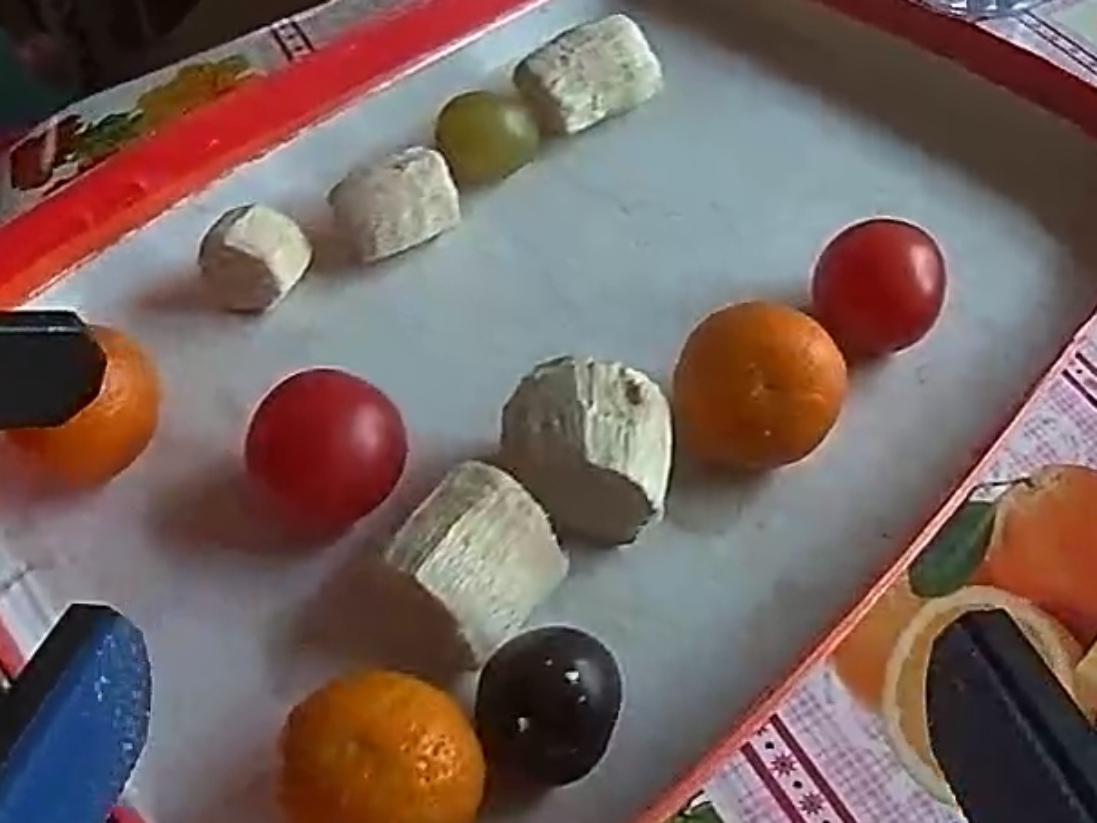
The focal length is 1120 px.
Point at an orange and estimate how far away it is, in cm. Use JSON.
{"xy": [376, 747], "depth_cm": 16.5}
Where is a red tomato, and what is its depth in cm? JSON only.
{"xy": [880, 281], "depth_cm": 24.5}
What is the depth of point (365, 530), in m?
0.228
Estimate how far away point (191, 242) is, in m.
0.293
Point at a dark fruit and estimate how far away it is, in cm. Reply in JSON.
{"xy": [548, 698], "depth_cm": 17.6}
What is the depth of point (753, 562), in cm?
22.0
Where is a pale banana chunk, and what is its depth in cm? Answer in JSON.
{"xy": [588, 428], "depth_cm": 20.5}
